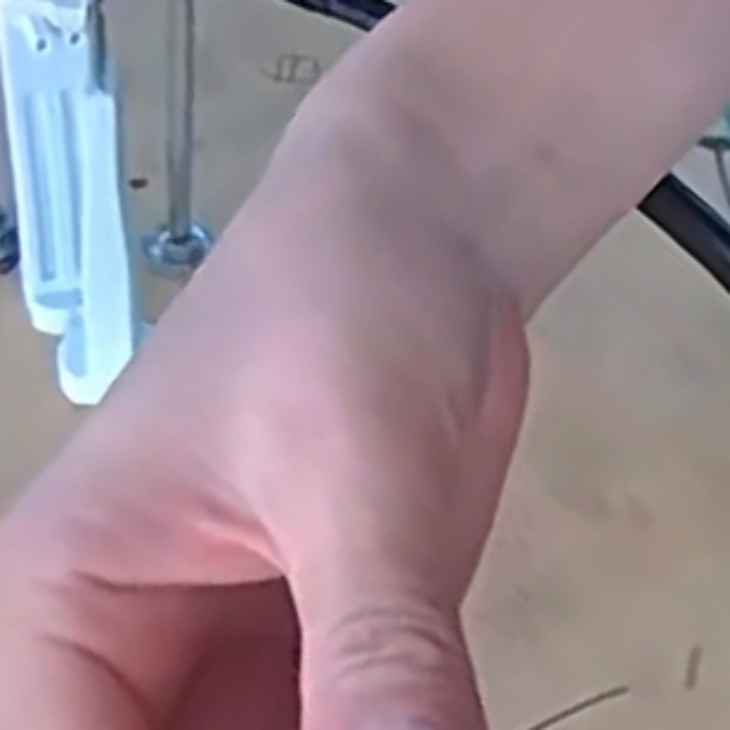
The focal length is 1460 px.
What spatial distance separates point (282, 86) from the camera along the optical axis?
1.712ft

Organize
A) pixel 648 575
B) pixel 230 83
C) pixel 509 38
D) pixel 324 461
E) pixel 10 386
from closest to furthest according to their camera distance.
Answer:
1. pixel 324 461
2. pixel 509 38
3. pixel 648 575
4. pixel 10 386
5. pixel 230 83

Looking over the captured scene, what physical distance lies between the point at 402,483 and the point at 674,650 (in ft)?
0.62

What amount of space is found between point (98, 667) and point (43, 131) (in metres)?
0.22

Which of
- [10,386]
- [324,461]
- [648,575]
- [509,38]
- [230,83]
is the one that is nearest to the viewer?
[324,461]

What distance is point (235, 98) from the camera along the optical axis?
0.51m

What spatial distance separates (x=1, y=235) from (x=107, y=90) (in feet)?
0.40

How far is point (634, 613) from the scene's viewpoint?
356 mm

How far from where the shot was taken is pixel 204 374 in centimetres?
20.1

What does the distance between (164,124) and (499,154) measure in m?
0.19

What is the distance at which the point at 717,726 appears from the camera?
1.111ft

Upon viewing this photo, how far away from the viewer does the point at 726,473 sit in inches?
15.54

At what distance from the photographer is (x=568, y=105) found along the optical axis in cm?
25.9

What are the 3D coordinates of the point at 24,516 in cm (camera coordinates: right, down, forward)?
(-4.7, 2.1, 19.9)

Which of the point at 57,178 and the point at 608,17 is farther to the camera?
the point at 57,178

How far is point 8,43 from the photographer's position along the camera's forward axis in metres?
0.35

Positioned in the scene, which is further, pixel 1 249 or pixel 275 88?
pixel 275 88

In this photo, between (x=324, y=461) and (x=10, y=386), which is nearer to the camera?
(x=324, y=461)

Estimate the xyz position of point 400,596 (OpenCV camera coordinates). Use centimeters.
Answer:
(0.4, 2.7, 17.5)

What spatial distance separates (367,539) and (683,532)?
0.22 meters

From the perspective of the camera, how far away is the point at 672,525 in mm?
380

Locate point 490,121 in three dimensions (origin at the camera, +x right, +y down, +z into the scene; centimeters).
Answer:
(2.1, -4.1, 24.7)
